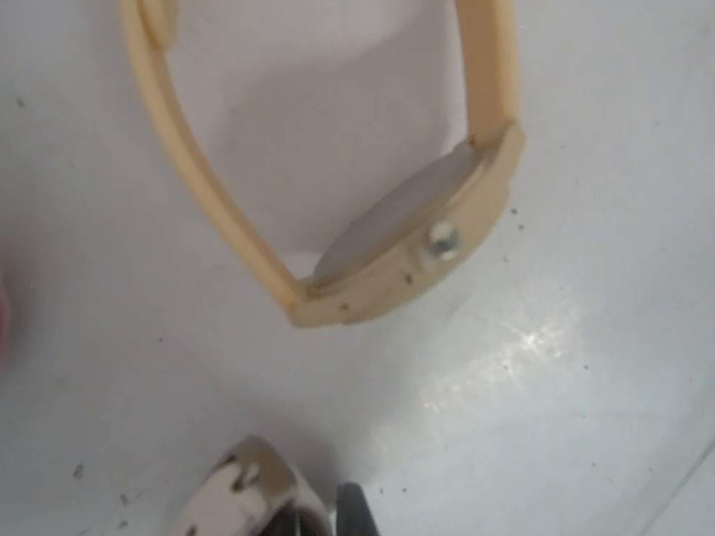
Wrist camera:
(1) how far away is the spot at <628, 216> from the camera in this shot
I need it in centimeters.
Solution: 9 cm
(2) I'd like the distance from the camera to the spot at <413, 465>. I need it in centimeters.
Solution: 10 cm
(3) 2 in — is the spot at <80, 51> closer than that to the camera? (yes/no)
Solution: no
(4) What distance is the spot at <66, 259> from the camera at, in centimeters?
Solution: 8 cm
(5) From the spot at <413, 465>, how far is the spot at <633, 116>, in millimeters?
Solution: 74 mm
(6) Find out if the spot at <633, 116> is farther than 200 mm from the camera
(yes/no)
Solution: no
